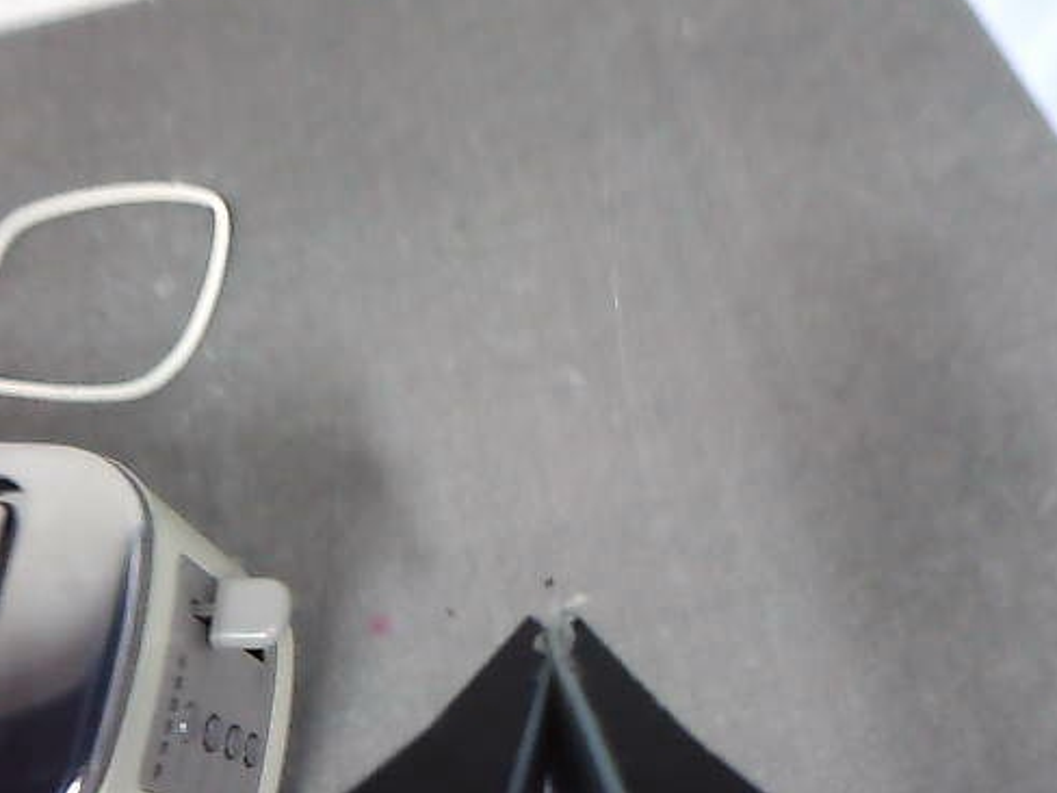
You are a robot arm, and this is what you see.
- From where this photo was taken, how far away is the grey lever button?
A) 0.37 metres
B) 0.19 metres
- A)
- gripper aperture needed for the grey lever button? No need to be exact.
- 0.03 metres
